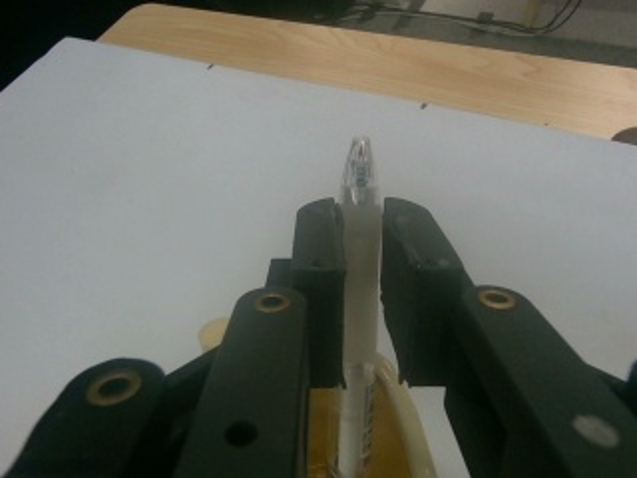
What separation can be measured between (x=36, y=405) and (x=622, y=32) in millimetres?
1617

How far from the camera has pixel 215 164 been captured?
12.77 inches

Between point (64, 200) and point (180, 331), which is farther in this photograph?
point (64, 200)

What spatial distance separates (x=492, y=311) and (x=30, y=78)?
1.673ft

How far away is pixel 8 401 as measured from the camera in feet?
0.825

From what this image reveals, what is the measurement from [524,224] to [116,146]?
312 mm

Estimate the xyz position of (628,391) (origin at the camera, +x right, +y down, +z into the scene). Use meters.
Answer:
(0.044, 0.022, 0.060)

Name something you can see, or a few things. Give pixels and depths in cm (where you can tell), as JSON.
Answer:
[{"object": "white pen", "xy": [361, 247], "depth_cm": 10.1}, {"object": "cream-coloured holder cup", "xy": [385, 427]}]

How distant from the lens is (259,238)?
0.281 meters

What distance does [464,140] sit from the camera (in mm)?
292

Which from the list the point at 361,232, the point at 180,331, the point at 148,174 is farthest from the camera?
the point at 148,174

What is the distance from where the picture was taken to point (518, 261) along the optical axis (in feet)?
0.784

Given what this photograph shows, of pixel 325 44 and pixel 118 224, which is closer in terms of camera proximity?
pixel 118 224

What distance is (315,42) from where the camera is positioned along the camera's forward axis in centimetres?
41.5

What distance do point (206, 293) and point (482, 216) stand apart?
0.175m

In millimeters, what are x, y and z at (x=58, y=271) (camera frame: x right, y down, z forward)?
(-177, 22, 297)

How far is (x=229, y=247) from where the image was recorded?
28.1 cm

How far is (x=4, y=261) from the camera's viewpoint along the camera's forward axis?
1.019 ft
